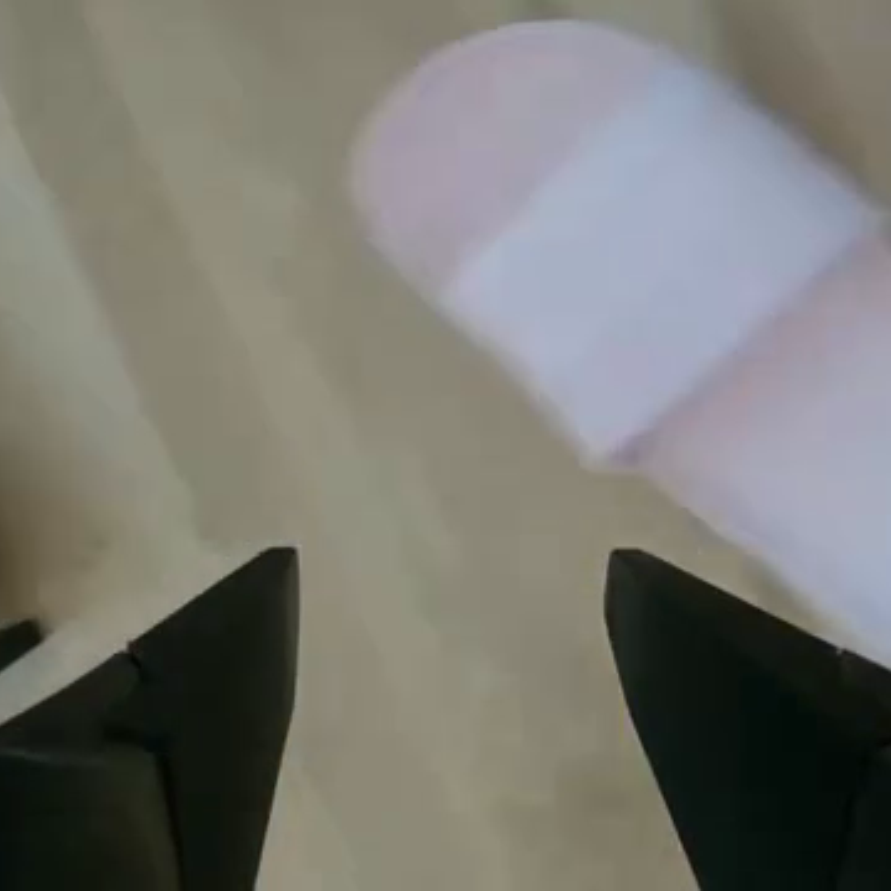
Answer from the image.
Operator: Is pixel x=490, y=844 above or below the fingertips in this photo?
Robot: below
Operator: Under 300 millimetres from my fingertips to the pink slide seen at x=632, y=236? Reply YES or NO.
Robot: YES
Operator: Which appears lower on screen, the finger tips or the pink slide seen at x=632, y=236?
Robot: the finger tips
